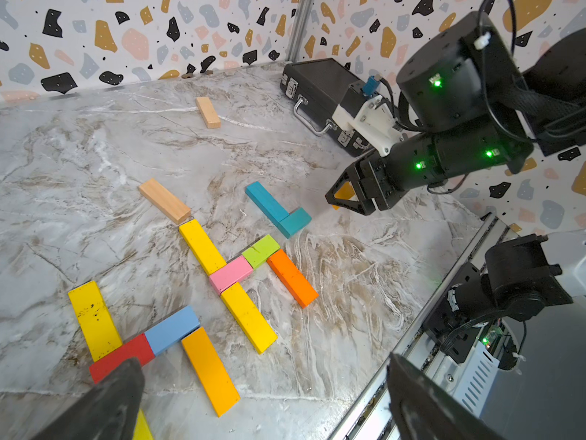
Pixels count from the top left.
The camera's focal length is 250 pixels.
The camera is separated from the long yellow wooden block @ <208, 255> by 0.364 meters.
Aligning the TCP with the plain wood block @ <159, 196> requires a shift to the left.
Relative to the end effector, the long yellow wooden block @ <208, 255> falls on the left.
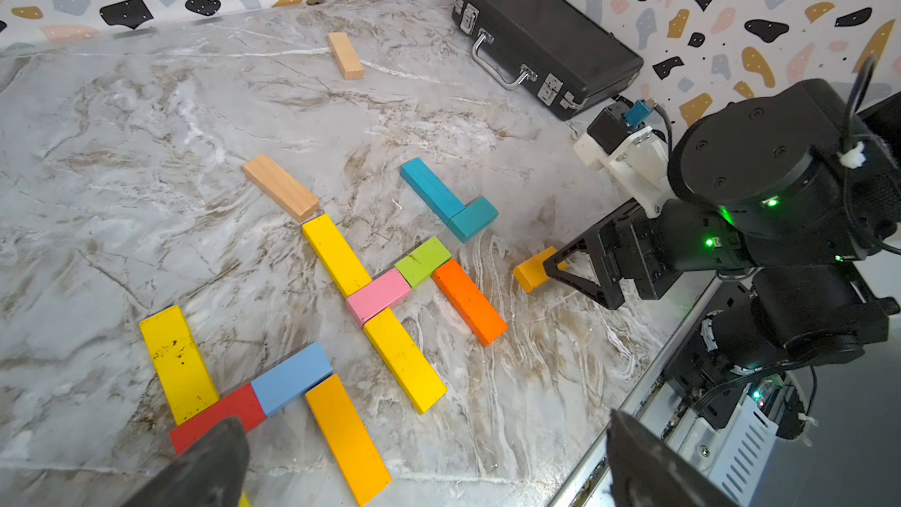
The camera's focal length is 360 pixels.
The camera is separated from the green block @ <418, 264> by 0.385 meters.
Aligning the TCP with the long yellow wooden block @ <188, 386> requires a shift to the left.
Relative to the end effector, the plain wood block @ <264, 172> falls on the left.
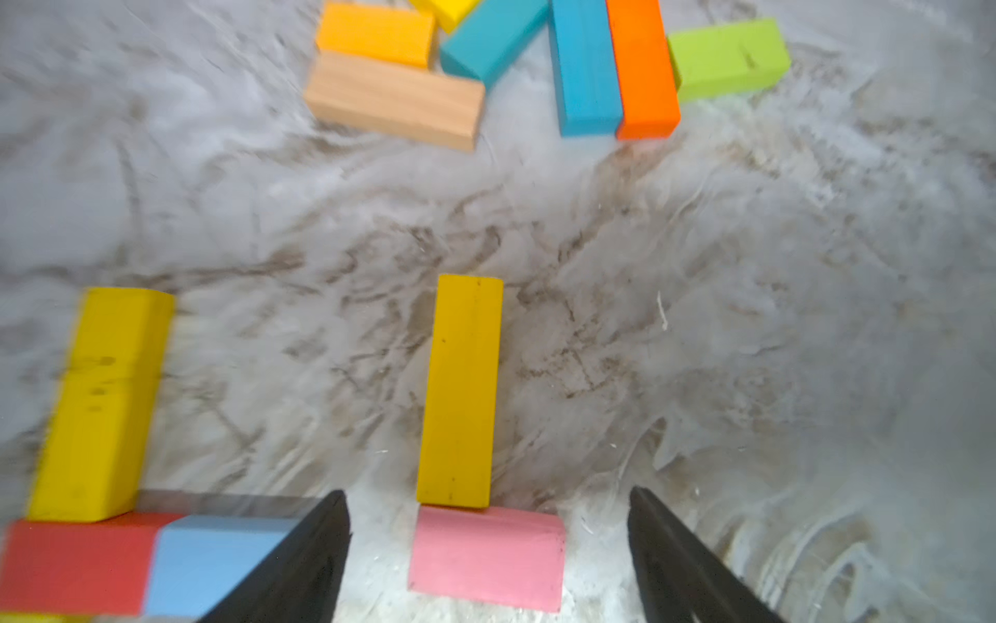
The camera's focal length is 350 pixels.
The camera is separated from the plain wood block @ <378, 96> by 0.177 meters.
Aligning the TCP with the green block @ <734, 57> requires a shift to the right.
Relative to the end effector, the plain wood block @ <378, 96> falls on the left.
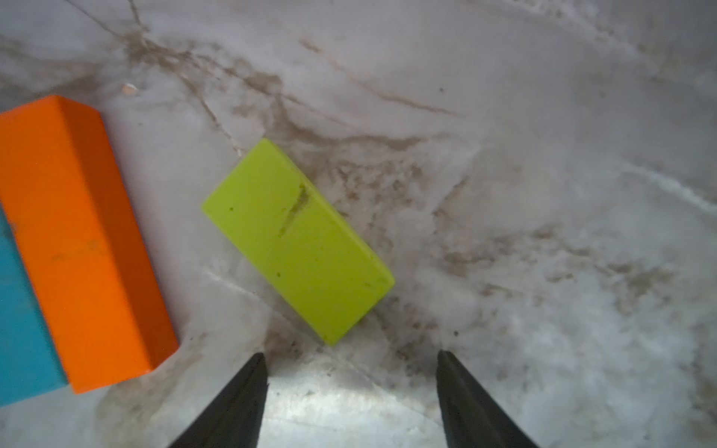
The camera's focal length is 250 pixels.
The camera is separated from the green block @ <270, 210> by 0.079 meters.
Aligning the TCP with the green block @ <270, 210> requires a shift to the left.
